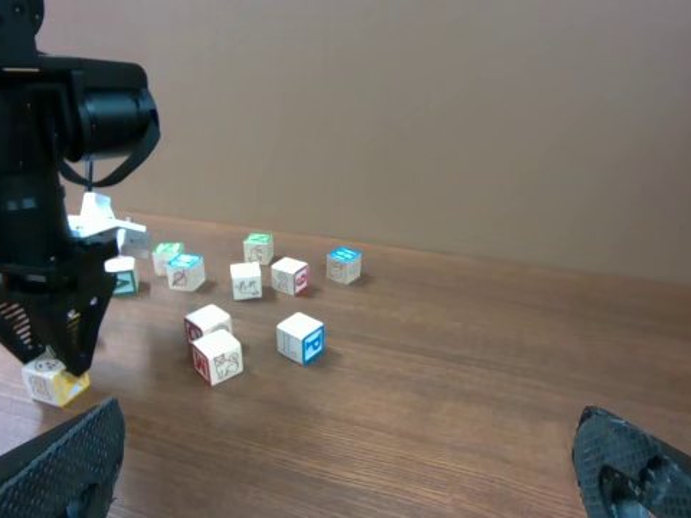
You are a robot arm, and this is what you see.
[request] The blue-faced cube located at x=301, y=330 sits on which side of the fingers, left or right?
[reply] Left
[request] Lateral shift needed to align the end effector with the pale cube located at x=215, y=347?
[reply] 10.9 centimetres to the left
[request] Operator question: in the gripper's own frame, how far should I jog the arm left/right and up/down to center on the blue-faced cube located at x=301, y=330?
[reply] 4.3 centimetres to the left and 15.1 centimetres down
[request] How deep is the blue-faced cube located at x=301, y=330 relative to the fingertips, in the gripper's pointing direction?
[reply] Around 26.5 centimetres
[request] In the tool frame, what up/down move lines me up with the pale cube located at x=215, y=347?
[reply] 14.9 centimetres down
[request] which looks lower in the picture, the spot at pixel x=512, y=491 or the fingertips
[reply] The spot at pixel x=512, y=491
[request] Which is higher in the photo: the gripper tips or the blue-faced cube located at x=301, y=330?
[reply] The blue-faced cube located at x=301, y=330
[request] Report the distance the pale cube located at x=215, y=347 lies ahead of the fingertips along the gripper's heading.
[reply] Around 23.6 centimetres
